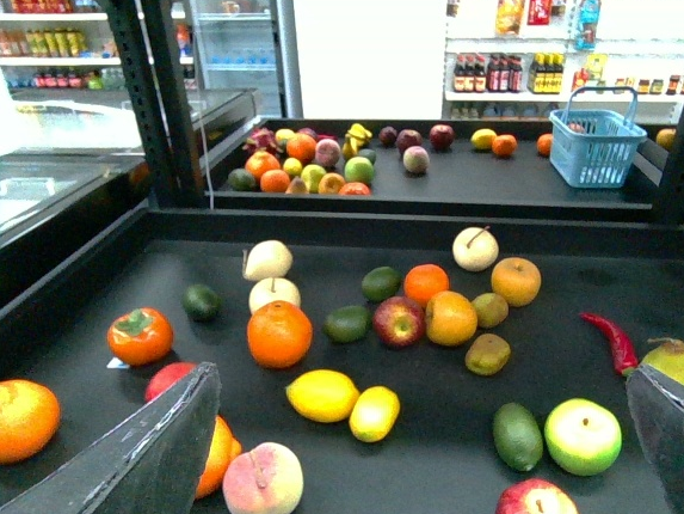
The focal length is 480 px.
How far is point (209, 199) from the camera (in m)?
1.146
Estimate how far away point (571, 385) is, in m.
0.698
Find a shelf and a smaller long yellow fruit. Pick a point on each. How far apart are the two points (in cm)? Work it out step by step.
Shelf: at (441, 466), depth: about 57.5 cm
Smaller long yellow fruit: at (375, 414), depth: about 59.1 cm
Gap in the image plane: about 9.9 cm
Depth gap = 59.1 - 57.5 = 1.6 cm
Straight-line distance = sqrt(gap in the image plane^2 + depth gap^2) = sqrt(9.9^2 + 1.6^2) = 10.0 cm
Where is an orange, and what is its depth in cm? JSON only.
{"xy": [279, 334], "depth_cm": 68.8}
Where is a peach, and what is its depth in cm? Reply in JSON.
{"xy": [263, 482], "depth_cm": 49.3}
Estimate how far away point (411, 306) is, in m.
0.756
